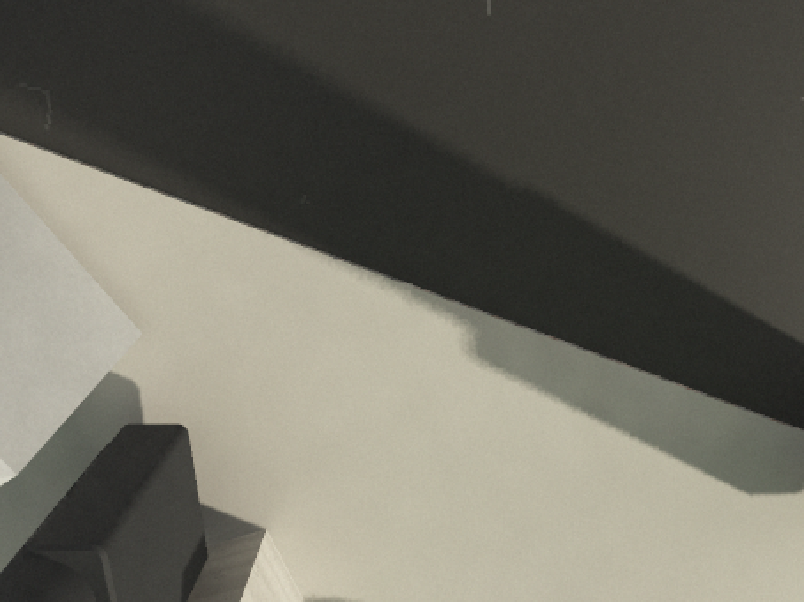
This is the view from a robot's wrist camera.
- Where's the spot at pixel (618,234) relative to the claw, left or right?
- I'm going with right.
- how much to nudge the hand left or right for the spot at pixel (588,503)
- About 1.1 centimeters to the right.
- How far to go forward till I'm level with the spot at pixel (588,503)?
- Around 0.7 centimeters to go.
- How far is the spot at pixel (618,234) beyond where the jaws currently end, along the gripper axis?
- The spot at pixel (618,234) is 0.7 centimeters ahead.
